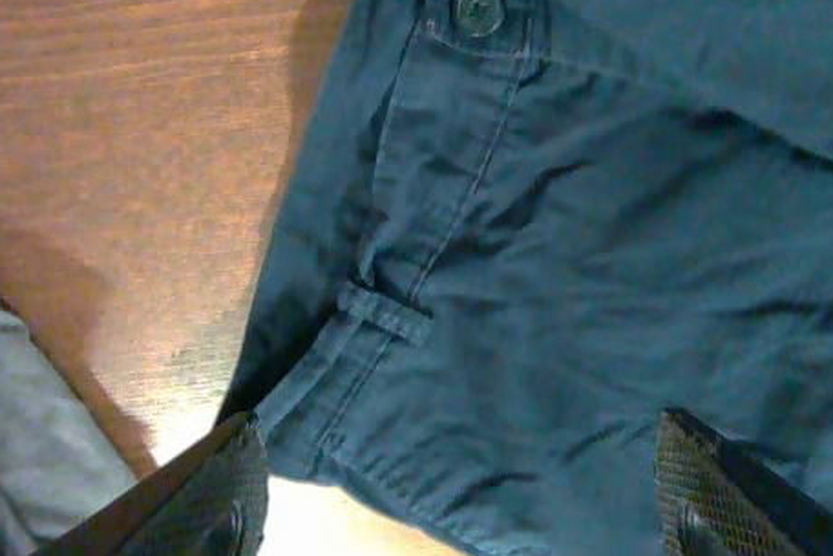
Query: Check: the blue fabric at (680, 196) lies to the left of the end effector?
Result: no
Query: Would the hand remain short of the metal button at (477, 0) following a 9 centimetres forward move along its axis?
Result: yes
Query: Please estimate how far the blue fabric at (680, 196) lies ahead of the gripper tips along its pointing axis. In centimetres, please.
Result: approximately 13.4 centimetres
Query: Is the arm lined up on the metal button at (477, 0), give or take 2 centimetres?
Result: no
